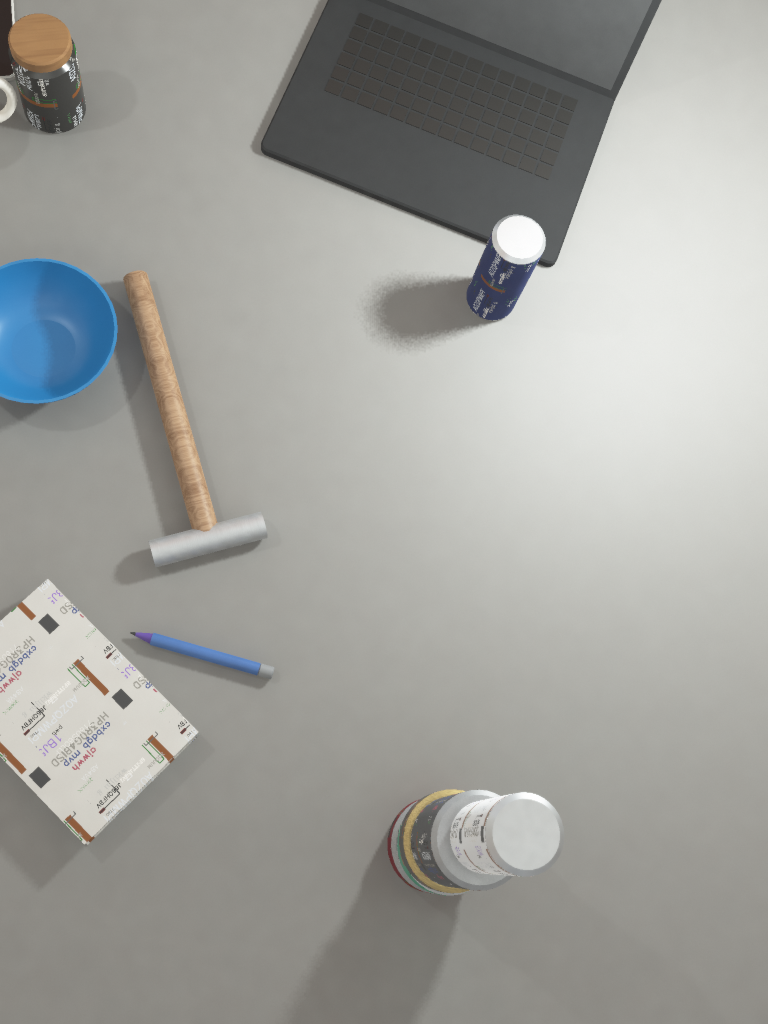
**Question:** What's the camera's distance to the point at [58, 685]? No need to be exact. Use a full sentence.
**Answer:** The picture puts the point at [58, 685] at a depth of 4 feet.

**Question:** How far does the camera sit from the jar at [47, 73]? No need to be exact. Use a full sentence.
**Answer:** From the viewpoint of this photo, the jar at [47, 73] is 4 feet away.

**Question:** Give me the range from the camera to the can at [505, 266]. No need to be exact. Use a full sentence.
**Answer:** From the look of it, the can at [505, 266] is 4 feet from the camera.

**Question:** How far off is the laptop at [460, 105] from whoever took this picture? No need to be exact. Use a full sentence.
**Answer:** Relative to the camera, the laptop at [460, 105] sits at a depth of 4 feet.

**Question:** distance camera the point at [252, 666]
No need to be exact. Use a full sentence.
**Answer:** From the lens, the point at [252, 666] is about 4 feet away.

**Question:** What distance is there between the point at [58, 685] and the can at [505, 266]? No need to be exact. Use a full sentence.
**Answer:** The point at [58, 685] and the can at [505, 266] are 2 feet apart.

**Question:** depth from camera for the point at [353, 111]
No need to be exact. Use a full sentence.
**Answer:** Seen from the camera, the point at [353, 111] lies at a depth of 4 feet.

